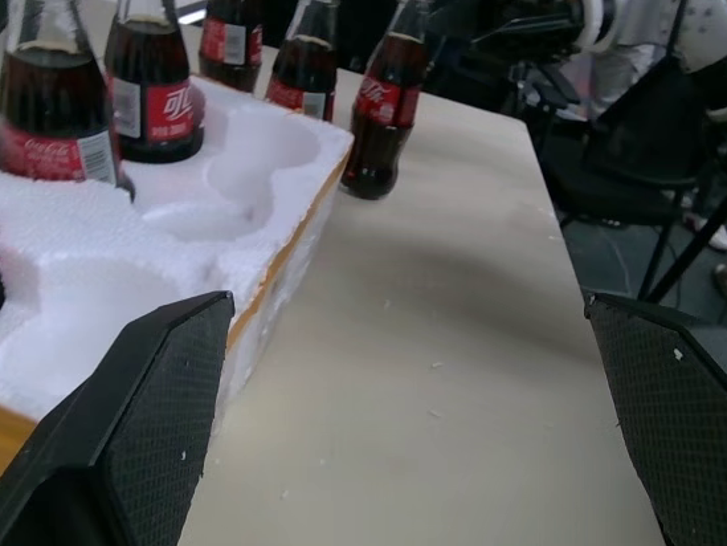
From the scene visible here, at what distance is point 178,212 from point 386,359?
0.496 ft

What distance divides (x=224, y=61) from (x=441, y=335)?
295 millimetres

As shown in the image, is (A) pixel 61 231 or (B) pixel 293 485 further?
(B) pixel 293 485

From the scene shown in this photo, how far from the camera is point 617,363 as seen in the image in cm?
8.9

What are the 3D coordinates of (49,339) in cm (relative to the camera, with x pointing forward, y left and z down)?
(20.9, 12.6, 2.7)

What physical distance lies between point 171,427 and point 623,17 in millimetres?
438

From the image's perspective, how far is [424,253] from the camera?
43.3cm

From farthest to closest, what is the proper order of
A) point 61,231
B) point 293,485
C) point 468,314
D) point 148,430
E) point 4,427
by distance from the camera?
point 468,314
point 293,485
point 61,231
point 4,427
point 148,430

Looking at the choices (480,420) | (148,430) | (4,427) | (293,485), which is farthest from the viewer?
(480,420)

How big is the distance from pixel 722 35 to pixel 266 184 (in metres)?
0.353

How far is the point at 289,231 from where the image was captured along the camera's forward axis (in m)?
0.246

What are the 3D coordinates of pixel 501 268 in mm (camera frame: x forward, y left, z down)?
(447, -116, -4)

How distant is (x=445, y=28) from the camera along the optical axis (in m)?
0.412

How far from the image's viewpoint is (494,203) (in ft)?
1.766

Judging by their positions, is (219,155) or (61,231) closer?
(61,231)

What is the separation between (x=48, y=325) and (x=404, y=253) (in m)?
0.271

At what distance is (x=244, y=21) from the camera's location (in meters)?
0.438

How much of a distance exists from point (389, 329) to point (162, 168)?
6.84 inches

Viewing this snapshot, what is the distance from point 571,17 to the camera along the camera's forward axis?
14.78 inches

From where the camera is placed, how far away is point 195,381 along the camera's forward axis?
8.2 cm

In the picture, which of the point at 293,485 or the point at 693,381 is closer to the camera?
the point at 693,381

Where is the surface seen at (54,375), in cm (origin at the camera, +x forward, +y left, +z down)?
(21.1, 12.5, 4.2)

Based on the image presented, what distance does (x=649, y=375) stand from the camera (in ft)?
0.261
